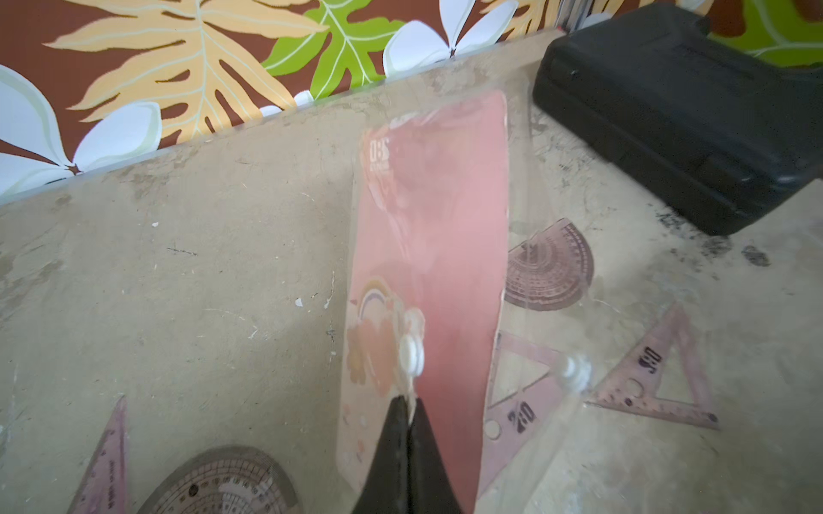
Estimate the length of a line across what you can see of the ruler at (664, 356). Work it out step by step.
Actual size ≈ 8.4 cm
Edge pixels: (652, 417), (675, 303)
Size in pixels = sqrt((675 - 652)^2 + (417 - 303)^2) = 116 px
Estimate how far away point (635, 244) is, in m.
0.24
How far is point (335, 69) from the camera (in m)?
0.38
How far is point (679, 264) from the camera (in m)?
0.23
